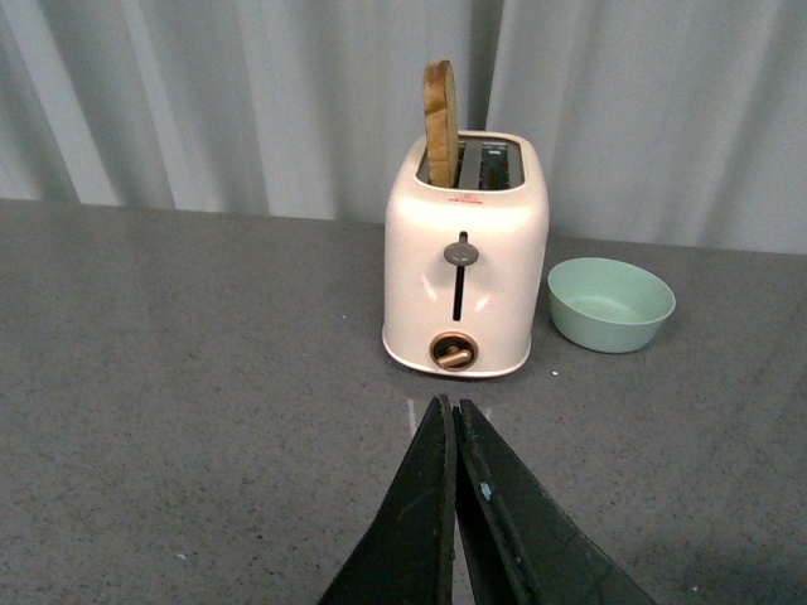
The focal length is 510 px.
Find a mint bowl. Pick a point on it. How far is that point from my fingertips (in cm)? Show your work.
Where the fingertips would meet: at (447, 415), depth: about 10.2 cm
Mint bowl: at (609, 305), depth: about 54.6 cm
Forward = object depth - fingertip depth = 54.6 - 10.2 = 44.4 cm
Right of the fingertips: about 21.6 cm
Down from the fingertips: about -2.6 cm
Total distance = sqrt(forward^2 + right^2 + down^2) = sqrt(44.4^2 + 21.6^2 + (-2.6)^2) = 49.4 cm
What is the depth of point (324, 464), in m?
0.366
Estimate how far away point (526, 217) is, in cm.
36.1
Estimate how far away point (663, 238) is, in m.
0.698
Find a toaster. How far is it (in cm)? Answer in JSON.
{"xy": [463, 245], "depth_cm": 34.1}
